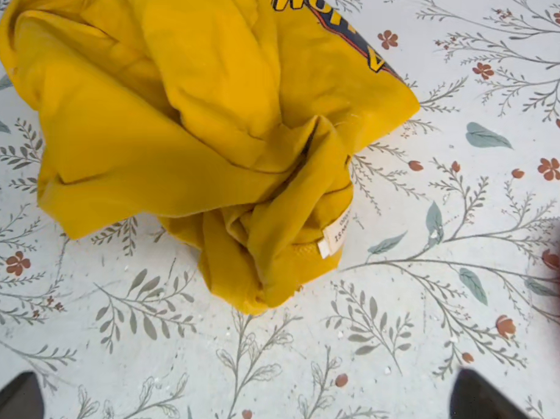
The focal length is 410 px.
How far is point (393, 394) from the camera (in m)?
0.23
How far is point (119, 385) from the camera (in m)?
0.23
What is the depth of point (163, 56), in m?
0.22
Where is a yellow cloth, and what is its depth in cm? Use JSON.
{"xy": [210, 92], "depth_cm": 22.3}
